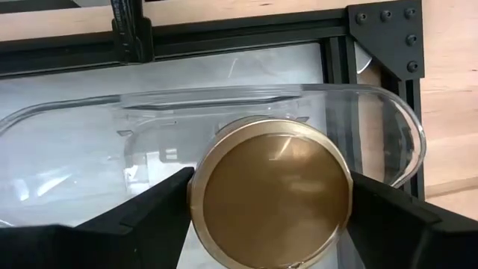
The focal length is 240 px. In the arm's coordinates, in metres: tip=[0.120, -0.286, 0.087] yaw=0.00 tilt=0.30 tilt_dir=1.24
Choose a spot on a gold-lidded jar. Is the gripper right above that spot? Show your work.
Gold-lidded jar: pixel (270, 201)
Going straight down, the gripper lands at: (264, 176)
Gap right in the picture ≈ -0.003 m
Gap up in the picture ≈ -0.002 m
Picture right, in the arm's axes = (cos(yaw), sin(yaw)) = (cos(0.00), sin(0.00)) = (1.000, 0.000)
Picture up, in the arm's axes = (-sin(yaw), cos(yaw)) = (0.000, 1.000)
Move = gap right * picture right + gap up * picture up = -0.003 * (1.000, 0.000) + (-0.002) * (0.000, 1.000) = (-0.003, -0.002) m
Goal = tip + move = (0.120, -0.286) + (-0.003, -0.002) = (0.117, -0.288) m
Distance to move = sqrt((-0.003)^2 + (-0.002)^2) = 0.004 m
Lined up (within 0.02 m)? 0.004 < 0.02, so yes
